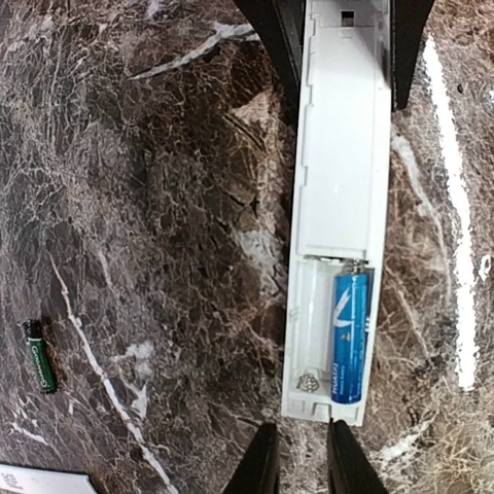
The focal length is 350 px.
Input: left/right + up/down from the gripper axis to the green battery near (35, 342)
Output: left 5.6 inches; down 0.8 inches
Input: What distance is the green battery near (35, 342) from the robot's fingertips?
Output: 6.1 inches
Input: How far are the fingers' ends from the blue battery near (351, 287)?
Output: 1.8 inches
